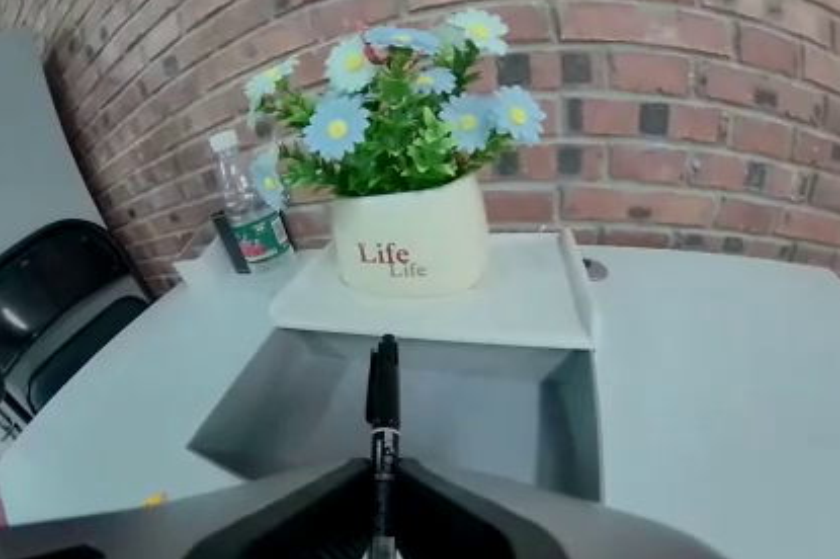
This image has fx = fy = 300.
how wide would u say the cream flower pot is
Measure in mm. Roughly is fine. approx. 71 mm
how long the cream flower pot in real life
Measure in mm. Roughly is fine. approx. 117 mm
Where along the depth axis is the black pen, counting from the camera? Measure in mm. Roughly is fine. approx. 145 mm
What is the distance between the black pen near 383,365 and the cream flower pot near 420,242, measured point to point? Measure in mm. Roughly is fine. approx. 93 mm
